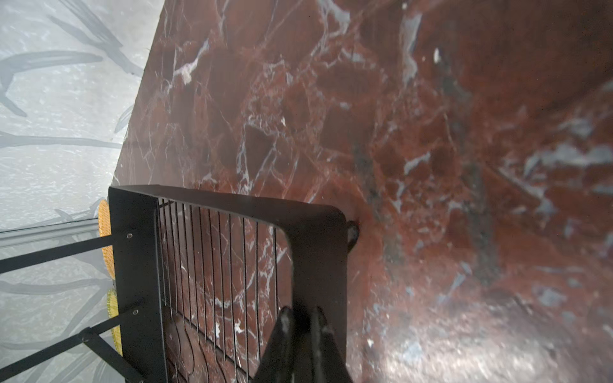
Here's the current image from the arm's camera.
Prompt: Let me know the depth of the surface at column 351, row 86. I need it in centimeters. Round it. Reply in plain English.
Response: Around 13 cm.

Prompt: Let me know the depth of the surface at column 248, row 354. I need it in centimeters. Round it. Reply in plain English.
Response: Around 23 cm.

Prompt: Let me know the depth of the surface at column 432, row 79. I need it in centimeters. Round it. Reply in plain English.
Response: Around 11 cm.

Prompt: Let me know the depth of the surface at column 518, row 298. I need it in centimeters. Round it. Reply in plain English.
Response: Around 10 cm.

Prompt: Let me know the depth of the surface at column 70, row 334. I need it in centimeters. Round it. Reply in plain English.
Response: Around 59 cm.

Prompt: Let me know the depth of the surface at column 183, row 17. I need it in centimeters. Round it. Reply in plain English.
Response: Around 24 cm.

Prompt: Let me know the depth of the surface at column 436, row 165. I need it in centimeters. Round it. Reply in plain English.
Response: 11 cm or so.

